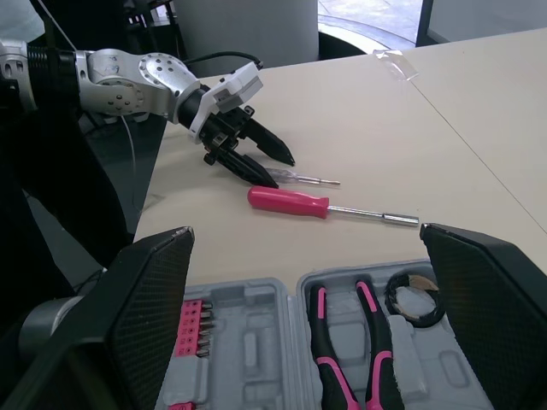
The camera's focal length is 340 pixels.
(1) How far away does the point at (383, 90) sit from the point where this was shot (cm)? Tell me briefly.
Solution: From where the picture was taken, the point at (383, 90) is about 54.4 centimeters away.
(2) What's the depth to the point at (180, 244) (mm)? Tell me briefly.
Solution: The point at (180, 244) appears at a camera distance of 92 millimeters.
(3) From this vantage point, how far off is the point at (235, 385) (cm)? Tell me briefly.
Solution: The distance from the camera to the point at (235, 385) is 22.8 centimeters.
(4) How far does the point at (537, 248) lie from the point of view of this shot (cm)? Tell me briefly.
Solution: The point at (537, 248) has a depth from the camera of 29.5 centimeters.
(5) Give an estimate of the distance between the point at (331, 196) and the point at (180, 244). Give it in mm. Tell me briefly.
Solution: distance from the point at (331, 196) to the point at (180, 244) is roughly 304 millimeters
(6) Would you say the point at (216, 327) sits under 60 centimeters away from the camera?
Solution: yes
